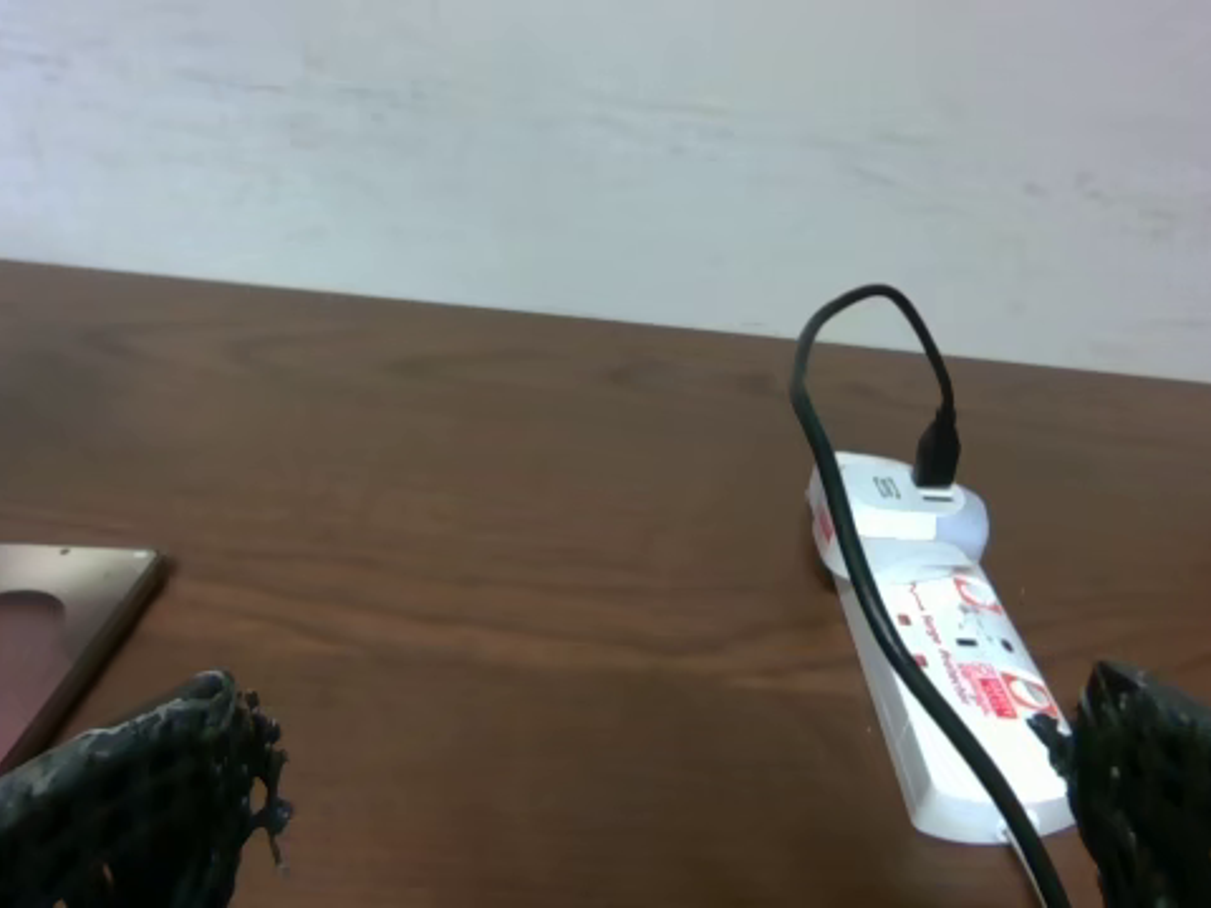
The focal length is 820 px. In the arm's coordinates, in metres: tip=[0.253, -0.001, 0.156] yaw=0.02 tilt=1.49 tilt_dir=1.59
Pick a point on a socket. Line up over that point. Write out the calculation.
Socket: at (932, 639)
Spot straight below the gripper: below the picture
Offset right in the picture ≈ 0.116 m
Offset up in the picture ≈ 0.168 m
Picture right, in the arm's axes = (cos(yaw), sin(yaw)) = (cos(0.02), sin(0.02)) = (1.000, 0.020)
Picture up, in the arm's axes = (-sin(yaw), cos(yaw)) = (-0.020, 1.000)
Move = offset right × picture right + offset up × picture up = 0.116 × (1.000, 0.020) + 0.168 × (-0.020, 1.000) = (0.113, 0.170) m
Target = tip + move = (0.253, -0.001) + (0.113, 0.170) = (0.366, 0.169) m
Distance to move = √(0.113² + 0.170²) = 0.204 m
Lined up to begin with (within 0.02 m)? 0.204 ≥ 0.02, so no
